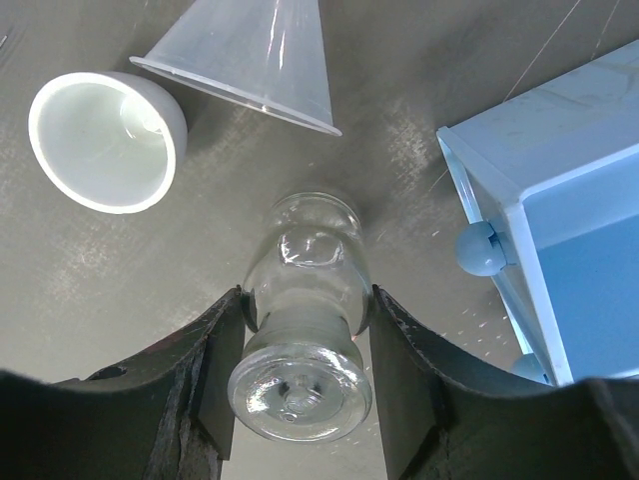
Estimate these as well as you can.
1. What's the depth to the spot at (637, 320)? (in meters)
about 0.127m
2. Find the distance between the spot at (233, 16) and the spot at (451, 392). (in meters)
about 0.102m
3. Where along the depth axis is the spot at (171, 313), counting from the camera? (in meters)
about 0.205m
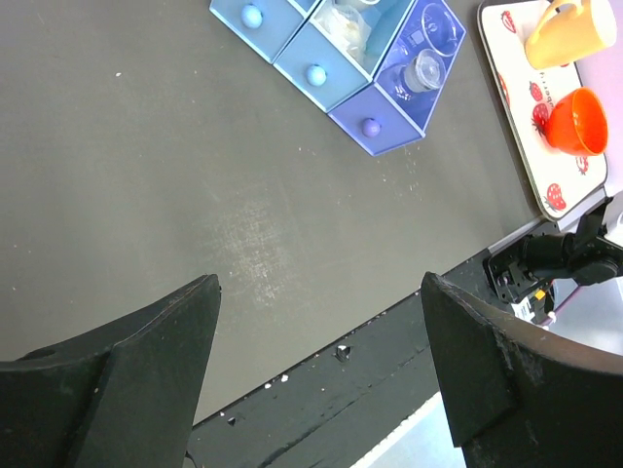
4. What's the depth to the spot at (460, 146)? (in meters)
about 0.518m
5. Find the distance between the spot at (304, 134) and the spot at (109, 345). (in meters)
about 0.334m
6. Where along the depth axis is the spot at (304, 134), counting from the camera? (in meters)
about 0.388m
